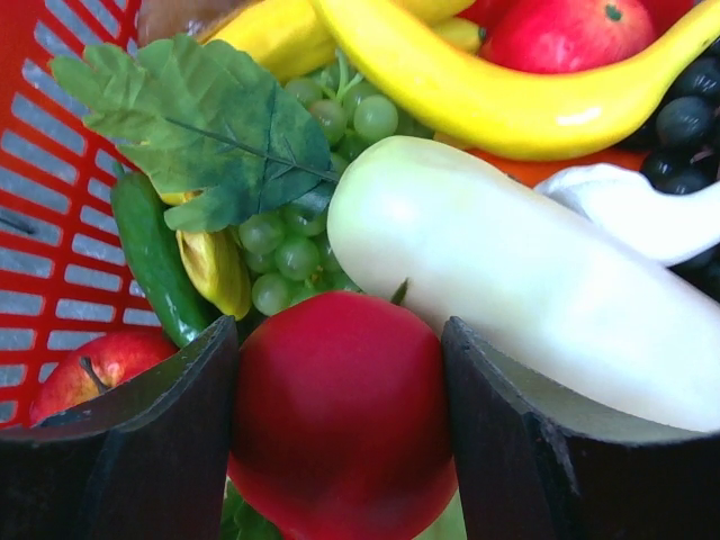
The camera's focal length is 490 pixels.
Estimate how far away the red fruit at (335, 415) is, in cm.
12.4
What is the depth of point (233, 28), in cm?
21.5
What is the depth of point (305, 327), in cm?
12.9
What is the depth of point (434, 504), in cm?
12.2
